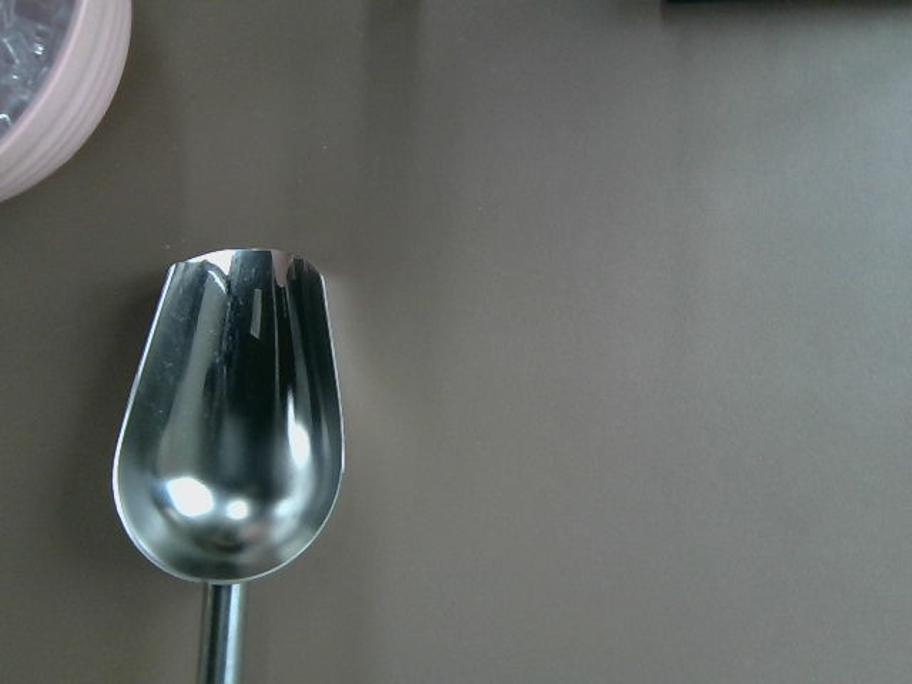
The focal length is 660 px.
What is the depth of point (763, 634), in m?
0.319
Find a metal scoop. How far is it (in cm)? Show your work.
Pixel: (230, 462)
Edges: (119, 435), (337, 492)
Size in pixels = √((337 - 119)² + (492 - 435)²) = 225 px
True size ≈ 9.6 cm
Depth = focal length × true size / size in pixels = 660 × 9.6 / 225 = 28.2 cm
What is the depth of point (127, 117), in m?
0.313
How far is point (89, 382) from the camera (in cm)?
31.5
